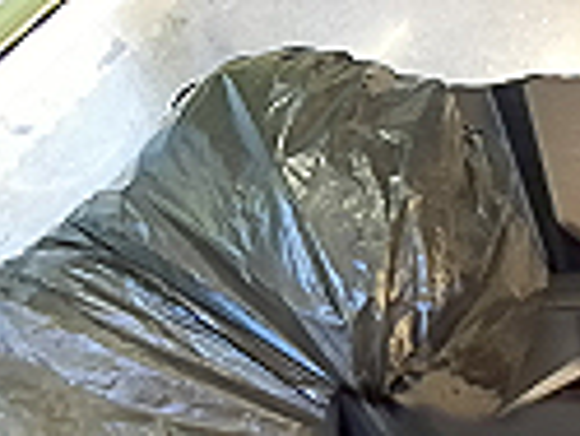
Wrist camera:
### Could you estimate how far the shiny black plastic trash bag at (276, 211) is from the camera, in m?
About 0.143 meters.

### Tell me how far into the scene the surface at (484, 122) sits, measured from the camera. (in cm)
About 50.2 centimeters.

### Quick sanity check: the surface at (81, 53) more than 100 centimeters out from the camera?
No.

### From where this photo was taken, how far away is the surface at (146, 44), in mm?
About 727 millimeters.

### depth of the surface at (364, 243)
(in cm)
About 13.5 centimeters.

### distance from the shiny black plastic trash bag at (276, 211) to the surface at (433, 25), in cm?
About 82.0 centimeters.

